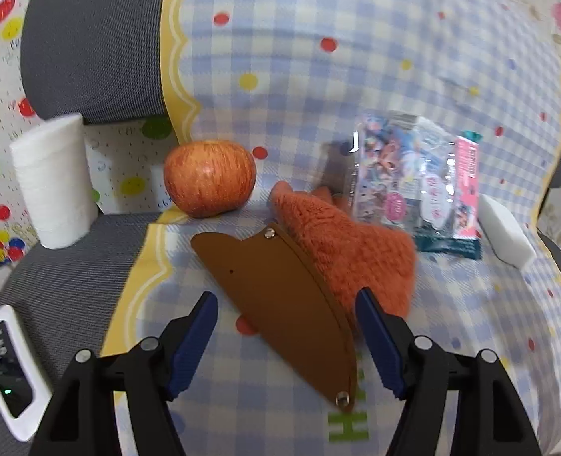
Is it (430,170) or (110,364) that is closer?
(110,364)

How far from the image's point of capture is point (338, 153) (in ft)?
0.731

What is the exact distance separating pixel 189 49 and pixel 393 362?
224 mm

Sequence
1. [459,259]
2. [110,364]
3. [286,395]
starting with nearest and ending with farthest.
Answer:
[110,364] → [286,395] → [459,259]

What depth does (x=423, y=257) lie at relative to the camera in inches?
7.48

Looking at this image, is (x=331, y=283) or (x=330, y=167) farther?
(x=330, y=167)

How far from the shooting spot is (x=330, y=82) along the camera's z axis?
171mm

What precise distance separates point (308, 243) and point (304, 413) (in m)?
0.100

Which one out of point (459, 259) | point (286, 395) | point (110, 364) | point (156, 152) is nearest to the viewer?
point (110, 364)

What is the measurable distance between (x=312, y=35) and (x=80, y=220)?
24.5cm

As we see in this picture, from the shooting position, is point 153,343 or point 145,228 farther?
point 145,228

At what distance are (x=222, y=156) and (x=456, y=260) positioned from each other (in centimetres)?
23.2

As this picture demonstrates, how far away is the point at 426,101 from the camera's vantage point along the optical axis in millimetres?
186

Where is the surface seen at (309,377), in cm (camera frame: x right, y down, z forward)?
(1.5, 8.1, 11.6)

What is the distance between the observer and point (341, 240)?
14.7 centimetres

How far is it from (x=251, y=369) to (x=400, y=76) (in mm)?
246

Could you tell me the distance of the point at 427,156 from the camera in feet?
0.550

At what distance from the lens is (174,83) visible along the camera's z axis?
0.525 feet

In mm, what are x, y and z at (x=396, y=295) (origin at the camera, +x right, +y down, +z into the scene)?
(67, 39, 128)

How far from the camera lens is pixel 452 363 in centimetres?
6.1

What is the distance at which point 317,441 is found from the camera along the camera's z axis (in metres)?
0.092

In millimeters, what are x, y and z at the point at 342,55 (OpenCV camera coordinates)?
(48, -135, 154)

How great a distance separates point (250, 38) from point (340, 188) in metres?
0.168
